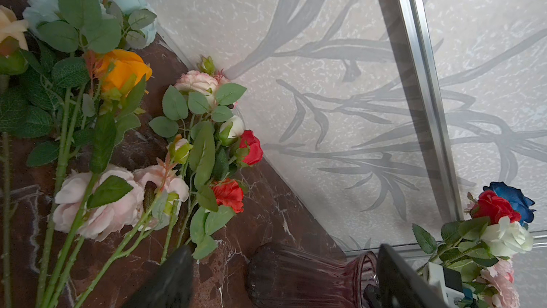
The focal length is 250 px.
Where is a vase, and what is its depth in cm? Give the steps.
Pixel: (296, 281)
Opposite edges: (246, 283), (363, 293)
Span in the image = sqrt((363 - 246)^2 + (293 - 283)^2) = 117 px
Actual span ≈ 20.1 cm
Depth = focal length * actual span / span in the image = 250 * 20.1 / 117 = 42.9 cm
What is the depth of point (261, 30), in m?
0.45
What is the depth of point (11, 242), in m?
0.22
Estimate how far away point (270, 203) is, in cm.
58.2
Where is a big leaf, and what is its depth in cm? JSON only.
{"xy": [6, 112], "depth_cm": 22.3}
